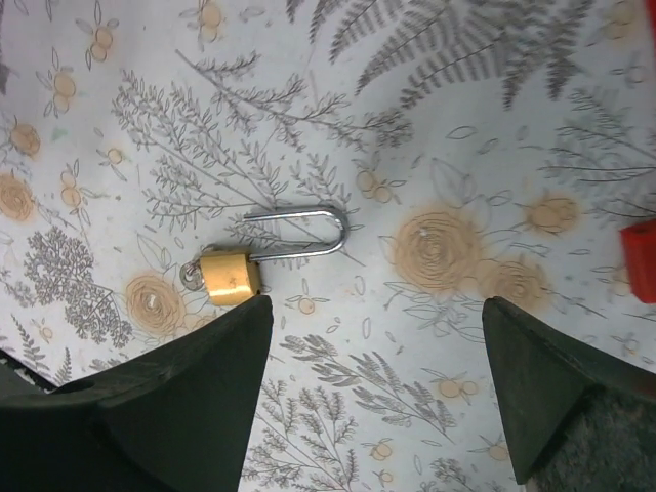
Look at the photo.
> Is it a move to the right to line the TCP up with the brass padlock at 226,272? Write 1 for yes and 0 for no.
0
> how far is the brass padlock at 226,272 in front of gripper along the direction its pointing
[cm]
5.7cm.
